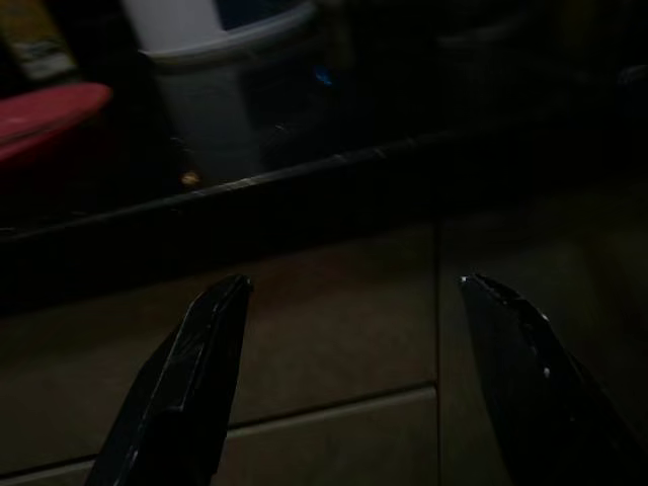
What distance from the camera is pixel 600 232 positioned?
0.769 ft

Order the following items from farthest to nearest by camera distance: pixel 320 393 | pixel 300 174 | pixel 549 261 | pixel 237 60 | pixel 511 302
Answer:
pixel 237 60, pixel 320 393, pixel 549 261, pixel 300 174, pixel 511 302

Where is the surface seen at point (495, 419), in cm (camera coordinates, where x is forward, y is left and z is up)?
(8.6, -3.6, -3.8)

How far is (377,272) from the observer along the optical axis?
241 millimetres

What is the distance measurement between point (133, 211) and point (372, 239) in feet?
0.398

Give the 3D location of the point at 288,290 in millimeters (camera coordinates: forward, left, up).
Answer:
(239, 22, -30)

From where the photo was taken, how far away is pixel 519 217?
0.227 metres

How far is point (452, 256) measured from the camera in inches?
9.40

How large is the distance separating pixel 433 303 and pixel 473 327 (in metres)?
0.161

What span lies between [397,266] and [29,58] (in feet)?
2.245

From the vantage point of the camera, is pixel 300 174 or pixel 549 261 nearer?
pixel 300 174

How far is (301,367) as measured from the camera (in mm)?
280

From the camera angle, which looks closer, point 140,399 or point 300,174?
point 140,399

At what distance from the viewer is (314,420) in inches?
12.22

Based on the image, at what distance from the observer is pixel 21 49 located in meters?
0.615

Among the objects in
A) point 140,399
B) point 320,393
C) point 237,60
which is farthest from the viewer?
point 237,60

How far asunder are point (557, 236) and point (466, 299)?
16.1 centimetres

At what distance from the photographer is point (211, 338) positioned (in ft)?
0.255

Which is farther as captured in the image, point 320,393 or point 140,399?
point 320,393

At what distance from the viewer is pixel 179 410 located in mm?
65

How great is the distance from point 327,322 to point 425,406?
0.117m

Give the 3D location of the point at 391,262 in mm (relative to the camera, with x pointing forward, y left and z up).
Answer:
(238, -38, -14)

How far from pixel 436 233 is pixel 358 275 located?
0.050 metres
